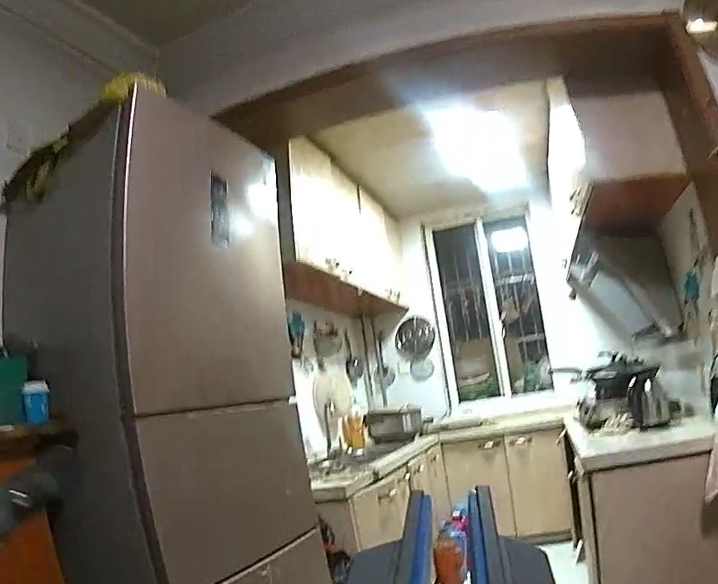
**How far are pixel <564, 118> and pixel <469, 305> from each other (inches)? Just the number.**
77.3

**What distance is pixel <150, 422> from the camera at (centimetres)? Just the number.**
88.1

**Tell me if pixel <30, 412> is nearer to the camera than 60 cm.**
nope

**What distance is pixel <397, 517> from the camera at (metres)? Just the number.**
1.988

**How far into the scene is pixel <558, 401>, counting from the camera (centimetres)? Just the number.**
314.3

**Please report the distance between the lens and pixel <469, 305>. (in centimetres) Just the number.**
361.6

